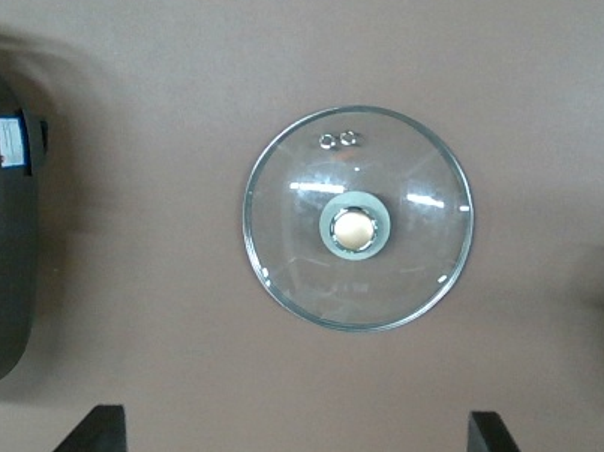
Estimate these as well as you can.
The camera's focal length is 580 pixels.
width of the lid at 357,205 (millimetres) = 241
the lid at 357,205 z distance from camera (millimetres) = 569
